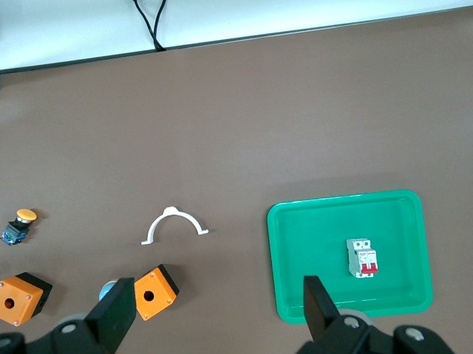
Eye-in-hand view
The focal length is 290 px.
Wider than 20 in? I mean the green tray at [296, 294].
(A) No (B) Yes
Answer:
A
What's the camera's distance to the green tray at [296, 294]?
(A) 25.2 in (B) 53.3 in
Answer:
A
